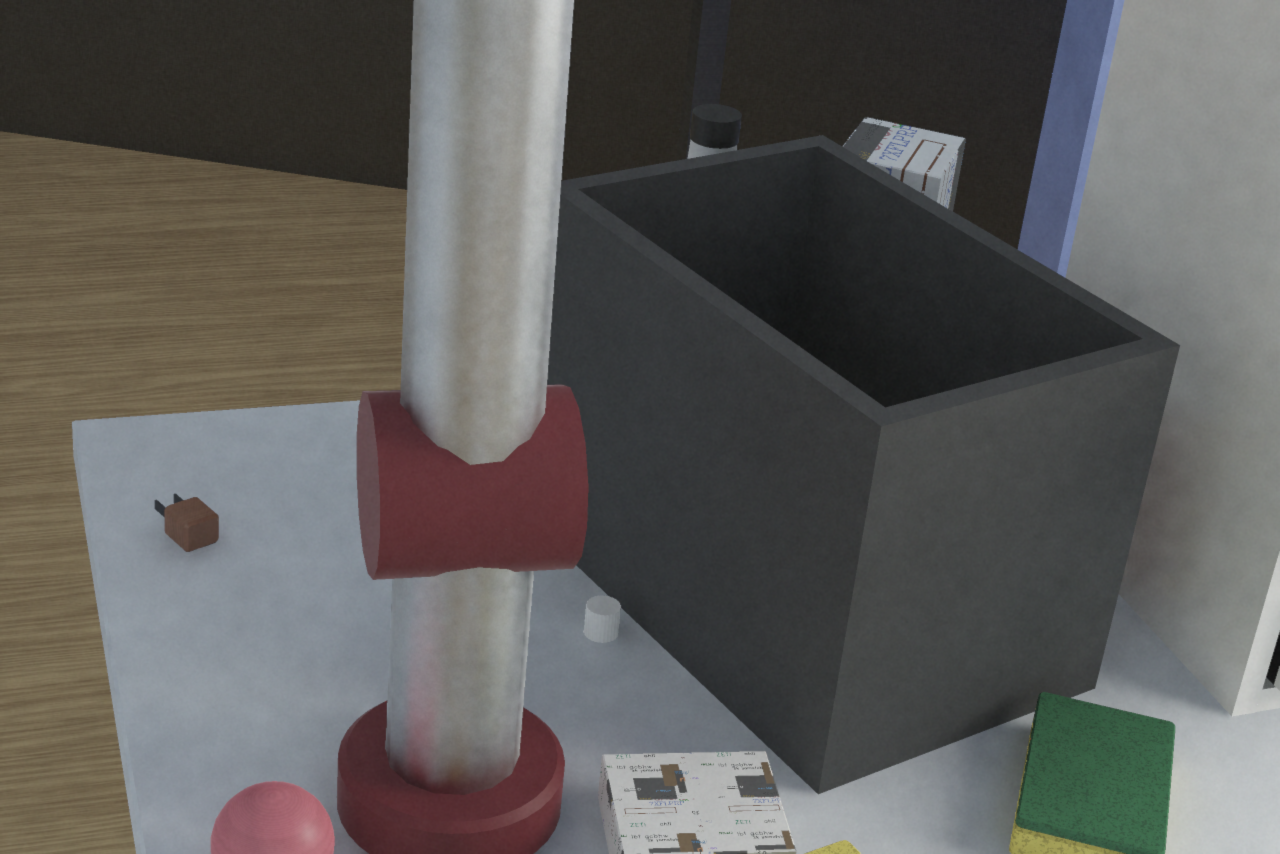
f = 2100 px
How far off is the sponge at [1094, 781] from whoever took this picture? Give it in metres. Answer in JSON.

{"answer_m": 1.07}

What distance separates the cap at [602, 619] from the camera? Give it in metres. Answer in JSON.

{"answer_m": 1.17}

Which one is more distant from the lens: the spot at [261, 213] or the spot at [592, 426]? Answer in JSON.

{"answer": "spot at [261, 213]"}

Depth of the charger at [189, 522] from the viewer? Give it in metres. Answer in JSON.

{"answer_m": 1.21}

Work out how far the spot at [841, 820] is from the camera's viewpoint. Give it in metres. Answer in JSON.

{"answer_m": 1.07}

